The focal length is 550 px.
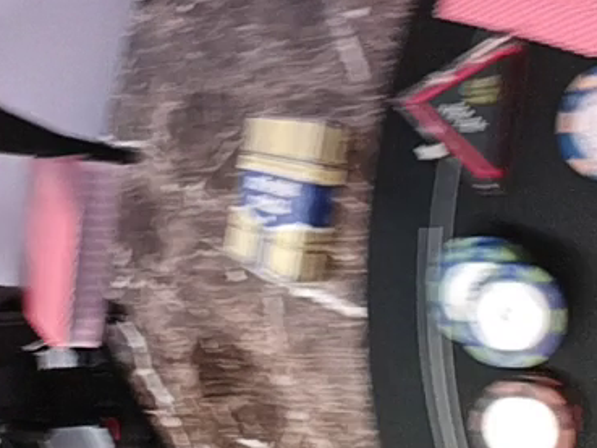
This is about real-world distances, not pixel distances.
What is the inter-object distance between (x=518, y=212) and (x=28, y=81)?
1.765ft

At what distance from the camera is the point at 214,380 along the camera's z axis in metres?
0.391

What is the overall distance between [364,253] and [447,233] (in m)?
0.052

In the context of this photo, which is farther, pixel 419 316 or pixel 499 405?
pixel 419 316

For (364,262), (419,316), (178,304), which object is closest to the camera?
(419,316)

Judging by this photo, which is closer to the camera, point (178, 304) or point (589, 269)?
point (589, 269)

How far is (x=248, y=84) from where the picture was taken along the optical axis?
0.382m

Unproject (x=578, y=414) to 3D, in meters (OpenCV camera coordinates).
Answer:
(0.110, 0.072, 0.188)

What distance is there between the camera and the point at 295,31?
343 millimetres

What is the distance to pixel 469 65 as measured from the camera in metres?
0.235

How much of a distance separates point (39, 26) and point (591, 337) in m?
0.588

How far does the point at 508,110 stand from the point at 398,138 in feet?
0.210

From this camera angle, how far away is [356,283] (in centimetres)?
29.2

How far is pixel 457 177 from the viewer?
24.5 centimetres

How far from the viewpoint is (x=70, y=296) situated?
166 mm

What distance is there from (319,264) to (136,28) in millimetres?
383

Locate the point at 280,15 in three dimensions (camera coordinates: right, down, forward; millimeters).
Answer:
(-10, -141, 357)

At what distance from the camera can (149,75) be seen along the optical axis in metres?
0.516

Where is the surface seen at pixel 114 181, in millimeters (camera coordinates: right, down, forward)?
(-60, -14, 173)

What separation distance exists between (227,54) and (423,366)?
0.273 m

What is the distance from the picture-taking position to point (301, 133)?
0.997 feet

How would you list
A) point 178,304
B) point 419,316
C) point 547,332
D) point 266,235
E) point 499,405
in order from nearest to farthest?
point 547,332 < point 499,405 < point 419,316 < point 266,235 < point 178,304

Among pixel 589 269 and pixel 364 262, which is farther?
pixel 364 262
